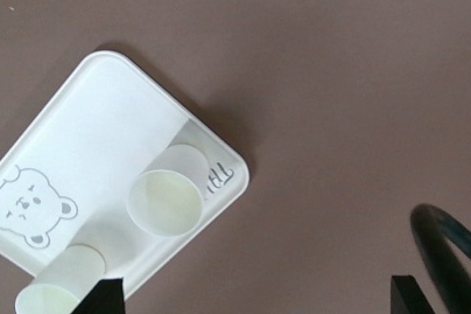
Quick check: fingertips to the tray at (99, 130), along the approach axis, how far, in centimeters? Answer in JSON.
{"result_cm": 33.8}

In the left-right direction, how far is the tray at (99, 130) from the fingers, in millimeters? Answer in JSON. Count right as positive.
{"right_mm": -193}

